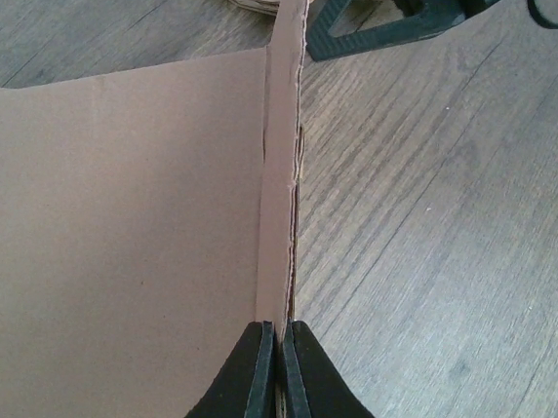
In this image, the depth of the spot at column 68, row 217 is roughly 18.1 cm.
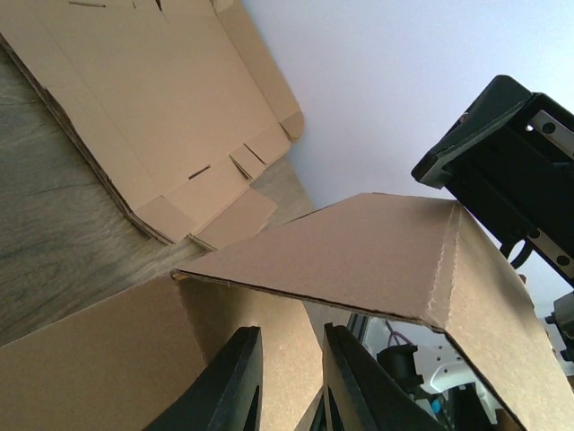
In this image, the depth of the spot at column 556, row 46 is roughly 59.9 cm.
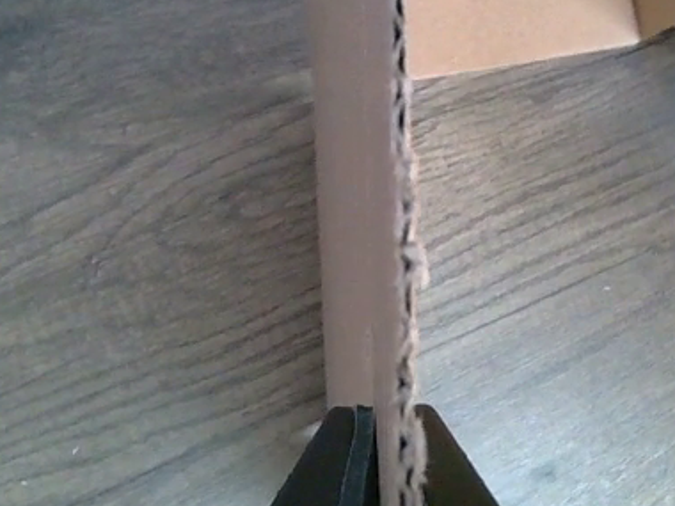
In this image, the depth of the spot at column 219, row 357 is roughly 37.2 cm.
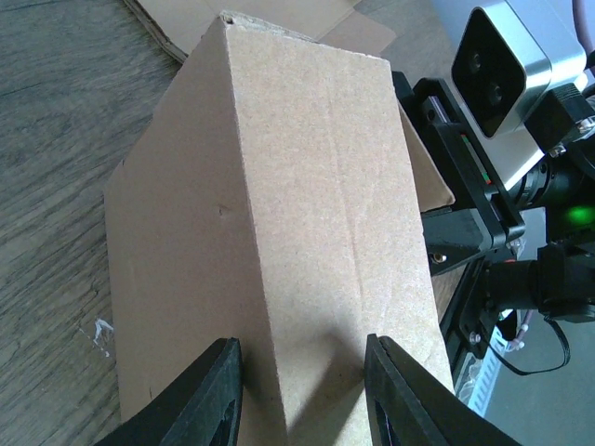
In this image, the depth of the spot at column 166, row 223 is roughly 13.7 cm.
